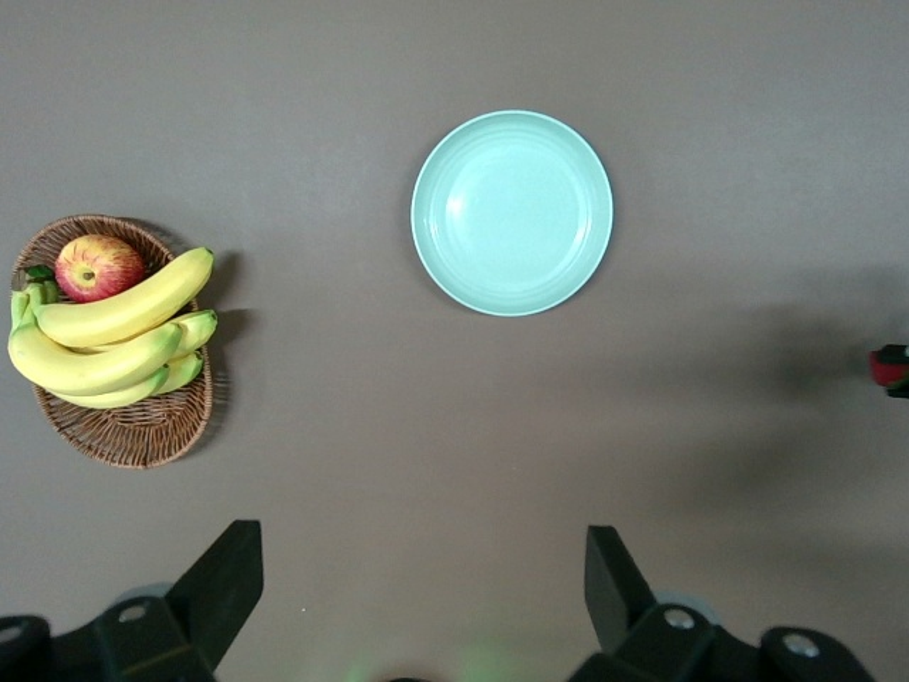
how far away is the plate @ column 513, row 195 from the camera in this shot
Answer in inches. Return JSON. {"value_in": 21.9}
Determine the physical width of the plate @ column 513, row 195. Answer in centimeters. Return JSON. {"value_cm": 19.9}
